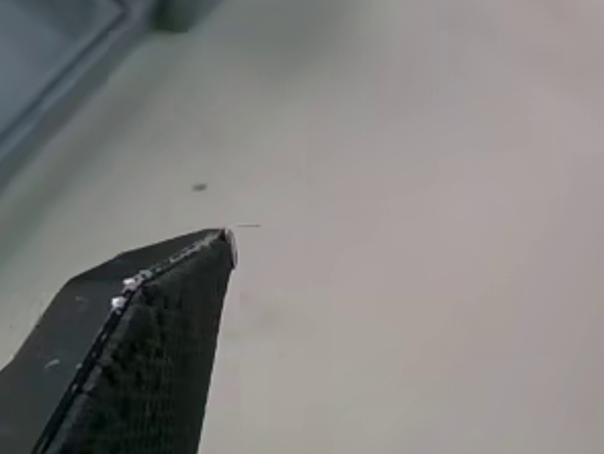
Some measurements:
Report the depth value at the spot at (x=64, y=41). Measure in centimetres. The camera is 19.9 cm from the spot at (x=64, y=41).
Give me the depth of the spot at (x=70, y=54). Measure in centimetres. I'd say 18.9 cm.
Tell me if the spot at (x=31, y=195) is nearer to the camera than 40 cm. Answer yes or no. yes
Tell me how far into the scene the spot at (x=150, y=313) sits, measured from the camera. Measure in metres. Its depth is about 0.077 m.
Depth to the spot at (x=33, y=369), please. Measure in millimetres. 69 mm, roughly.
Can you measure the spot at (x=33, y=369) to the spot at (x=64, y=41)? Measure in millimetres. About 145 mm, straight-line.
